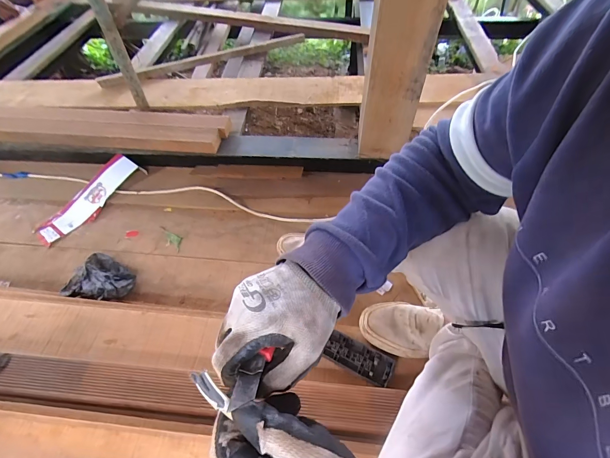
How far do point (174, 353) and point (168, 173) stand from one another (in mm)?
672

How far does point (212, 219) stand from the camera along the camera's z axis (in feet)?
3.26

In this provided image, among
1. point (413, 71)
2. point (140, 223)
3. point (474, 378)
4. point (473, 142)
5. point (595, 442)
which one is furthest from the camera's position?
point (140, 223)

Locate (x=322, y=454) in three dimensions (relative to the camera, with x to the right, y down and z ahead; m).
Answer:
(0.011, 0.144, 0.204)

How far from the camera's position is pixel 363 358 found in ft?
2.07

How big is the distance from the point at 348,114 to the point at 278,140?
64.95 inches

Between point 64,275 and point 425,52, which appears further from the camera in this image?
point 64,275

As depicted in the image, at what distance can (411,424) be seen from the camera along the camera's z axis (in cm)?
38.3

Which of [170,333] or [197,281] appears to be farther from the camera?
[197,281]

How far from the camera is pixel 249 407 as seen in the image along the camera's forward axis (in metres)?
0.22

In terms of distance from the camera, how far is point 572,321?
223mm

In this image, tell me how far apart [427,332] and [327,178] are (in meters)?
0.57

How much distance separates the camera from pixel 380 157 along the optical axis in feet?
3.19

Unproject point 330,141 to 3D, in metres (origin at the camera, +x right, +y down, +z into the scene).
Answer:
(0.080, -0.276, 1.014)

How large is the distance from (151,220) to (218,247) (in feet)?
0.83

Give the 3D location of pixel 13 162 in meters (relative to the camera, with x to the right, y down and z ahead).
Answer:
(-1.103, -0.253, 1.208)

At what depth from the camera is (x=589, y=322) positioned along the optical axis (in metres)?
0.21

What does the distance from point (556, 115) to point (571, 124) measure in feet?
0.04

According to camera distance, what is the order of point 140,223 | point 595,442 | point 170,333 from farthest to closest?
point 140,223 > point 170,333 > point 595,442

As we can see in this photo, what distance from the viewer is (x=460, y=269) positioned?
15.66 inches

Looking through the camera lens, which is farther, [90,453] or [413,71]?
[413,71]

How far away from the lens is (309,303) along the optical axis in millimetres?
263

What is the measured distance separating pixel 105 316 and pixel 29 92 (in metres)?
1.14
